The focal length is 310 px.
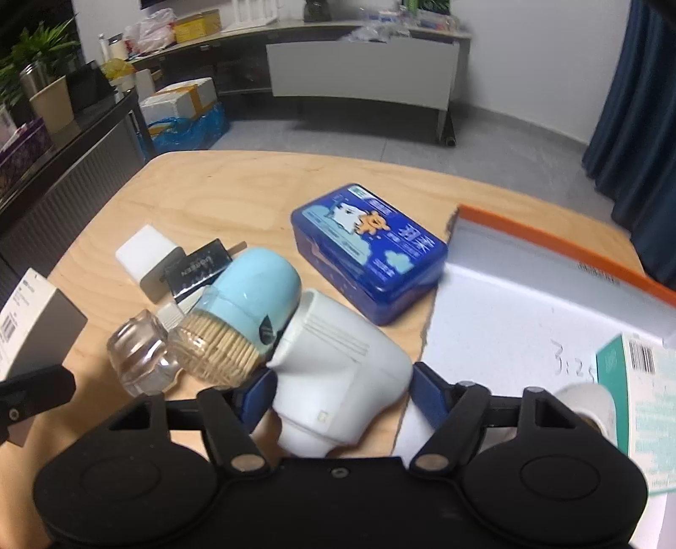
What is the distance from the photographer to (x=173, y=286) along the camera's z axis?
17.2 cm

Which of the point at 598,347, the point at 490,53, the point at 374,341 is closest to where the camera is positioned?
the point at 374,341

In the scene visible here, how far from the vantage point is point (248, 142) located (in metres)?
1.07

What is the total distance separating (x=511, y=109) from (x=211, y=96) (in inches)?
51.39

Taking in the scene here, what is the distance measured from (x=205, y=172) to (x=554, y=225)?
339 mm

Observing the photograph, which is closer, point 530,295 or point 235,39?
point 530,295

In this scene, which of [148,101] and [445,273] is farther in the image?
[148,101]

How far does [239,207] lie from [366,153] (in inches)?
33.88

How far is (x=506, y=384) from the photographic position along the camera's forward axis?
5.86 inches

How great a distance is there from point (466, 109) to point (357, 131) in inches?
23.01

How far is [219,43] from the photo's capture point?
2.770 ft

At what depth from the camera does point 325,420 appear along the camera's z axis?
107mm

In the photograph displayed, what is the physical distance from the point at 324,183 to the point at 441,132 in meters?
0.97

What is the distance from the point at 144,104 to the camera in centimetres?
85.7

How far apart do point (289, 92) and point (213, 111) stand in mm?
352

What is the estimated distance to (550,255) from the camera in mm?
158

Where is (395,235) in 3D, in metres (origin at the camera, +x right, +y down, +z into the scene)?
(0.031, -0.034, 0.172)

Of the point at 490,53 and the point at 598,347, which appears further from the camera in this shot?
the point at 490,53

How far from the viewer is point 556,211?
0.787 feet

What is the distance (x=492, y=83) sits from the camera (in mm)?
1039

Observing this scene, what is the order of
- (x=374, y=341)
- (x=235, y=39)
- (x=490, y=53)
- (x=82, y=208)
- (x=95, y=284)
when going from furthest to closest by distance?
1. (x=490, y=53)
2. (x=235, y=39)
3. (x=82, y=208)
4. (x=95, y=284)
5. (x=374, y=341)

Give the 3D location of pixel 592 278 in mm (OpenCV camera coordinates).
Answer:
(160, -12, 152)

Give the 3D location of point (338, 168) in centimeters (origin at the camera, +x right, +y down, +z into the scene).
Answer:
(-0.2, -11.9, 27.5)
